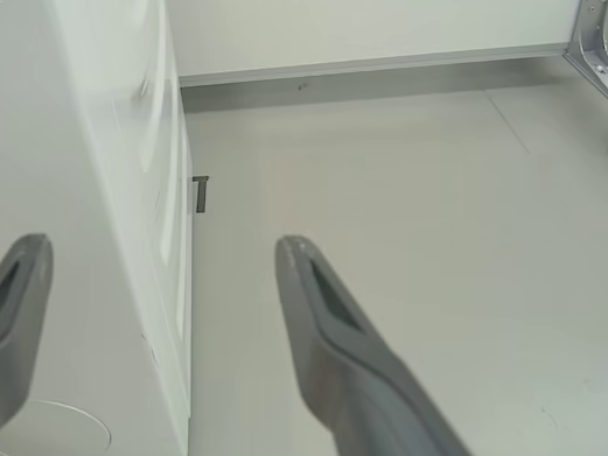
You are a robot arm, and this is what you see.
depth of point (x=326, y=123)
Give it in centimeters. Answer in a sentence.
Point (x=326, y=123) sits 87.5 centimeters from the camera.
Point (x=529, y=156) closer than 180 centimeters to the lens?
yes
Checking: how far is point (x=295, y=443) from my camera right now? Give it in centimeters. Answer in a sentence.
The camera is separated from point (x=295, y=443) by 48.5 centimeters.
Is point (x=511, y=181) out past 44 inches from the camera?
no
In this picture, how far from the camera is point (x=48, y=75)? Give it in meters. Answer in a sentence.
In this image, the depth of point (x=48, y=75) is roughly 0.223 meters.
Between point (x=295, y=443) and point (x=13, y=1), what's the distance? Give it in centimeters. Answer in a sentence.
Point (x=295, y=443) and point (x=13, y=1) sit about 40.2 centimeters from each other.
